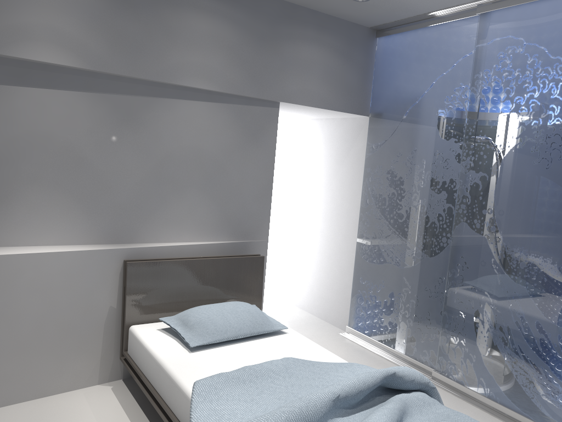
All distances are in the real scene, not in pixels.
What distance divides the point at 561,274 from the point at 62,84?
10.5ft

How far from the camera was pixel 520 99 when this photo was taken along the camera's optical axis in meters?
3.14

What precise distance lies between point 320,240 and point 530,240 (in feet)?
7.21

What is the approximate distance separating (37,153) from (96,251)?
0.69 metres

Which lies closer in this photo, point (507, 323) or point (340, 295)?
point (507, 323)

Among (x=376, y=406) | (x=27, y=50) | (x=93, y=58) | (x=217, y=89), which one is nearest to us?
(x=376, y=406)

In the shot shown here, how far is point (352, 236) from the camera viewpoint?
4.52 metres

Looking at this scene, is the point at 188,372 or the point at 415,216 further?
the point at 415,216

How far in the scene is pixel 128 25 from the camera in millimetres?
3057

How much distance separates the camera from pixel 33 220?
117 inches

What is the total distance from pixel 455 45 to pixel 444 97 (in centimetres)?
38

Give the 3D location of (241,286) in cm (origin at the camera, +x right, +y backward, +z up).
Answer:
(-29, -358, -56)

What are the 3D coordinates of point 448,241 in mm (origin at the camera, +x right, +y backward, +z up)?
(1243, -3609, -226)

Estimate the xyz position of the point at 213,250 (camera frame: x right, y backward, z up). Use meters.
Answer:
(-0.50, -3.61, -0.29)

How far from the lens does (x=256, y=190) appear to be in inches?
150

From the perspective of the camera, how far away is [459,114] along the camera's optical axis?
354 cm

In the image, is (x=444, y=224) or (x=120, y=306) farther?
(x=444, y=224)

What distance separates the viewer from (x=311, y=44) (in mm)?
3882

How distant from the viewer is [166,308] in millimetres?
3275

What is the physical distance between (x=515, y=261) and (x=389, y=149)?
4.66 feet

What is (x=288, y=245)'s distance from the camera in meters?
5.39

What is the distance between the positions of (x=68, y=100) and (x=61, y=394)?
5.96ft

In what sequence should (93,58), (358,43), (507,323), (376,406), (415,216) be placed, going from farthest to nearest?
(358,43) > (415,216) > (507,323) > (93,58) > (376,406)
